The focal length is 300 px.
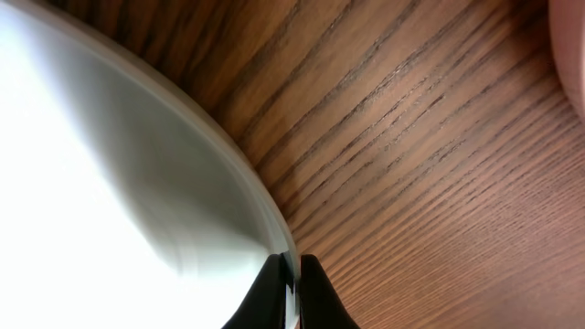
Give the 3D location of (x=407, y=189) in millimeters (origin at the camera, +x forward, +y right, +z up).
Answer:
(98, 39, -9)

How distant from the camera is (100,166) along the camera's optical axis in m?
0.079

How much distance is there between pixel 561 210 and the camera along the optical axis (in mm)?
114

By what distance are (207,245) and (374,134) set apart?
0.067 m

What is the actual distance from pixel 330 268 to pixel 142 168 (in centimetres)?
8.3

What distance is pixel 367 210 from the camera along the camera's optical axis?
0.103 m

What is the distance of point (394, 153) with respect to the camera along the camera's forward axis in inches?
3.46

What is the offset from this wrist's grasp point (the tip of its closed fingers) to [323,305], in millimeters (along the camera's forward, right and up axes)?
(-33, 7, 5)

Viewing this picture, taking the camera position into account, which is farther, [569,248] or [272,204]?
[569,248]

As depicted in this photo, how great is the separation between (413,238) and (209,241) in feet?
0.254

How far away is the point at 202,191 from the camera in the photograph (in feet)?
0.290

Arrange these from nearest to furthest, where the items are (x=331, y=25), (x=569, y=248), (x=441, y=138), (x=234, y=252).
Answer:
1. (x=331, y=25)
2. (x=441, y=138)
3. (x=234, y=252)
4. (x=569, y=248)

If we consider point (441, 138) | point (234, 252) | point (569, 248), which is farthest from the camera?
point (569, 248)

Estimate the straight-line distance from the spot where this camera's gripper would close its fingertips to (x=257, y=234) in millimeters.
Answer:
17

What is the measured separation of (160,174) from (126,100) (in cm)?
2.3

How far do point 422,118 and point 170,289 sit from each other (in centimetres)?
11.1

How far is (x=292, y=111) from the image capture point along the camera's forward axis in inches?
3.00

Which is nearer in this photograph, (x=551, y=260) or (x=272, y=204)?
(x=272, y=204)

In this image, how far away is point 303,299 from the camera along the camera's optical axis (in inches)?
2.57

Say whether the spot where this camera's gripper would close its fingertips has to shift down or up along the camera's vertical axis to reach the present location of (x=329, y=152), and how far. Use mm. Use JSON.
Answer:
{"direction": "up", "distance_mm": 38}

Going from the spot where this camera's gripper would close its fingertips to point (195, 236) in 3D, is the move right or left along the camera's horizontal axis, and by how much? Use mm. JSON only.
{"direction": "left", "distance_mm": 32}

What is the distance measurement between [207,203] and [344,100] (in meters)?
0.051

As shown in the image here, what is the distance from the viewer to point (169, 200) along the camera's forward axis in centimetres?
8.9

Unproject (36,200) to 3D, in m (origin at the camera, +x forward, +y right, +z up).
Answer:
(0.084, -0.073, -0.011)

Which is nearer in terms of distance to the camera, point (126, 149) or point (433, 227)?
point (126, 149)

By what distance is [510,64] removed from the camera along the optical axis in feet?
0.241

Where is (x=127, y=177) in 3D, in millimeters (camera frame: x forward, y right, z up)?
(82, -45, -4)
